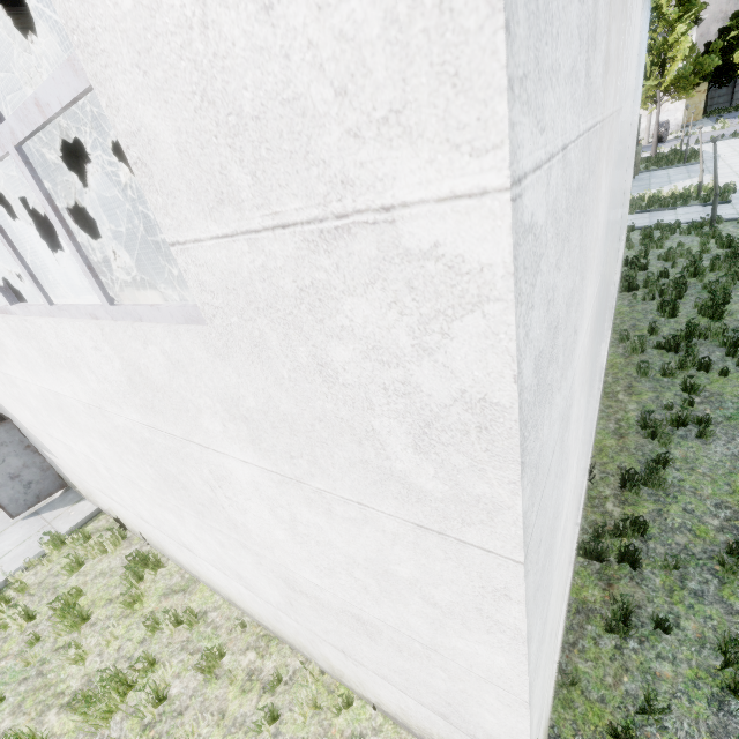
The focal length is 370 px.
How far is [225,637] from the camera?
5.38m

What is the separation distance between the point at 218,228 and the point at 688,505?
284 inches

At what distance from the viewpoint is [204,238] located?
1.42 m

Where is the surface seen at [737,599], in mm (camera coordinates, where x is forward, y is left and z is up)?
(4410, -4389, -2749)

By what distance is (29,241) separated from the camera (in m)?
12.2

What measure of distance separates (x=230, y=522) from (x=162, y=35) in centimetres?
335

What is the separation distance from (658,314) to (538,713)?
430 inches

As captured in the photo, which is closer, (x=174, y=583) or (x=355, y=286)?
(x=355, y=286)

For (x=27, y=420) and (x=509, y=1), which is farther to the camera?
(x=27, y=420)

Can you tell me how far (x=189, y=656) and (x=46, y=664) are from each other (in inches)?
95.6

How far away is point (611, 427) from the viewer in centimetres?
713

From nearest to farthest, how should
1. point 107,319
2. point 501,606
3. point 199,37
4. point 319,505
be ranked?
point 199,37 → point 501,606 → point 319,505 → point 107,319

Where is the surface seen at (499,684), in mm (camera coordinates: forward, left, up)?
(2164, -761, -1843)

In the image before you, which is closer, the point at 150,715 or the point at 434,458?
the point at 434,458

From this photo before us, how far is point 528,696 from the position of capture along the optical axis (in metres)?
2.05

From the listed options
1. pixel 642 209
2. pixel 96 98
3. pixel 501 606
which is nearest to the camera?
pixel 501 606

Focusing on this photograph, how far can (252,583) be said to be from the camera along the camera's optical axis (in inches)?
166

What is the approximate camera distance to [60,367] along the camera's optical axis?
361cm

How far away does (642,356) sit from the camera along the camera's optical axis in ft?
28.9

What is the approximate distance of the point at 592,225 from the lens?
2.46m

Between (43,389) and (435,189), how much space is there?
5699mm

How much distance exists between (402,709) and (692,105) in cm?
6756

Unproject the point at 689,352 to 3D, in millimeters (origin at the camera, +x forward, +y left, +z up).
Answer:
(7926, -6873, 359)
